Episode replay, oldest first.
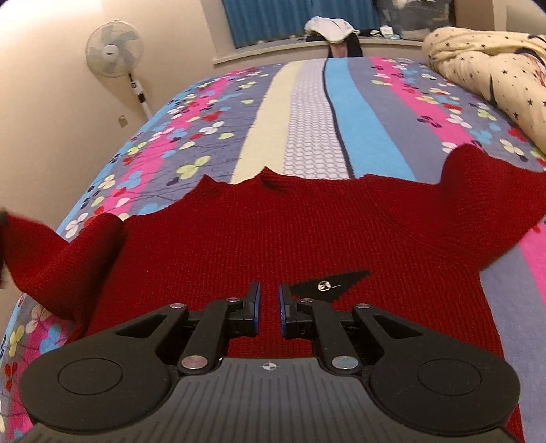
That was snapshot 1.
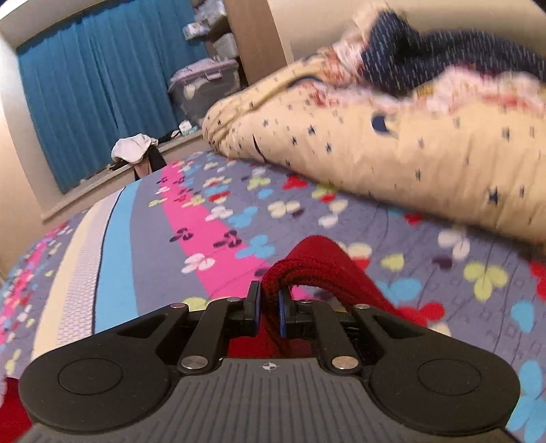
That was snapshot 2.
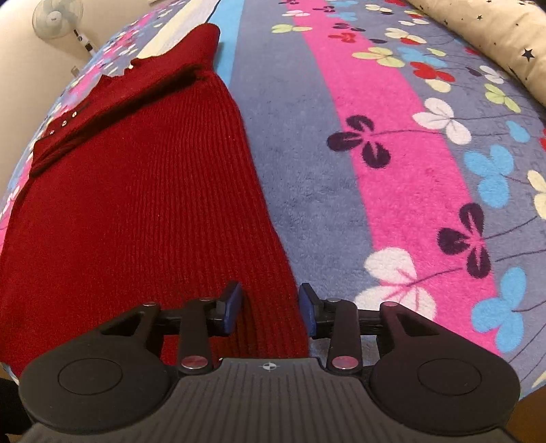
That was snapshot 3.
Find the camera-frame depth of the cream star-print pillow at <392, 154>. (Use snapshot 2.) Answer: The camera sees the cream star-print pillow at <392, 154> at a depth of 376 mm.
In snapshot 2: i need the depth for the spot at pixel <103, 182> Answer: The camera sees the spot at pixel <103, 182> at a depth of 1504 mm.
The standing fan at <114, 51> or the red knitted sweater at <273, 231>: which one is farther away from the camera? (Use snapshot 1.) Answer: Looking at the standing fan at <114, 51> and the red knitted sweater at <273, 231>, the one further back is the standing fan.
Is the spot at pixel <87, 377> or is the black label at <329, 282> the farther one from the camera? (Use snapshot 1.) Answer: Of the spot at pixel <87, 377> and the black label at <329, 282>, the one with the larger depth is the black label at <329, 282>.
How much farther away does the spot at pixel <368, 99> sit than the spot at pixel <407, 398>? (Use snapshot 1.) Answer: The difference in camera distance, the spot at pixel <368, 99> minus the spot at pixel <407, 398>, is 562 mm.
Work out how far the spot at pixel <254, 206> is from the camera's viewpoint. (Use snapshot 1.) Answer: The distance from the camera to the spot at pixel <254, 206> comes out to 339 mm.
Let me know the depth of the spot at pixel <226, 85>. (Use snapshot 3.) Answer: The range from the camera to the spot at pixel <226, 85> is 302 mm.
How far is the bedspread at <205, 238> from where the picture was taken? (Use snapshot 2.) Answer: From the lens, the bedspread at <205, 238> is about 511 mm away.
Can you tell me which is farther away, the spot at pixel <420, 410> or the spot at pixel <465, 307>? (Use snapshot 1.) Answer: Comparing how far the spot at pixel <420, 410> and the spot at pixel <465, 307> are from the camera, the farther is the spot at pixel <465, 307>.
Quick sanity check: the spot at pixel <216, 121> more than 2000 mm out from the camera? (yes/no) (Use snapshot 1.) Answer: No
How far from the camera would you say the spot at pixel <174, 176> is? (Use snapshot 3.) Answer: From where the picture was taken, the spot at pixel <174, 176> is about 227 mm away.
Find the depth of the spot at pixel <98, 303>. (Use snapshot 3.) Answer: The distance from the camera to the spot at pixel <98, 303> is 167 mm.
